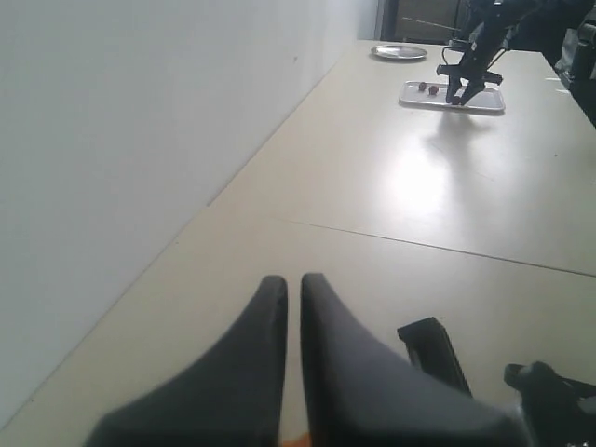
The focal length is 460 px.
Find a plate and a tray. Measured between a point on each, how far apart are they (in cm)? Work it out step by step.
Plate: at (387, 51), depth ≈ 151.4 cm
Tray: at (489, 101), depth ≈ 112.2 cm
Difference in the image plane ≈ 30.3 cm
Depth difference = 151.4 − 112.2 = 39.2 cm
Straight-line distance = √(difference in the image plane² + depth difference²) = √(30.3² + 39.2²) = 49.5 cm
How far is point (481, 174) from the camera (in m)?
0.810
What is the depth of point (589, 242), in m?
0.648
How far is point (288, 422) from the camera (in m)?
0.402
